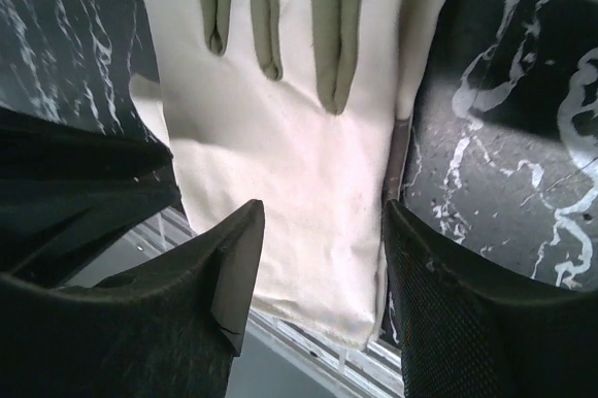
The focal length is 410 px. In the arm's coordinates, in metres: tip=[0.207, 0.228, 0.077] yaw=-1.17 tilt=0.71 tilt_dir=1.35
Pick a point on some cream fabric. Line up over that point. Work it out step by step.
Cream fabric: pixel (251, 135)
Spot straight below the gripper: (380, 162)
Gap right in the picture ≈ -0.073 m
Gap up in the picture ≈ -0.003 m
Picture right, in the arm's axes = (cos(yaw), sin(yaw)) = (cos(-1.17), sin(-1.17)) = (0.390, -0.921)
Picture up, in the arm's axes = (-sin(yaw), cos(yaw)) = (0.921, 0.390)
Move = gap right * picture right + gap up * picture up = -0.073 * (0.390, -0.921) + (-0.003) * (0.921, 0.390) = (-0.031, 0.066) m
Target = tip + move = (0.207, 0.228) + (-0.031, 0.066) = (0.176, 0.294) m
Length of the move = sqrt((-0.031)^2 + 0.066^2) = 0.073 m
Lined up to begin with (within 0.02 m)? 0.073 >= 0.02, so no
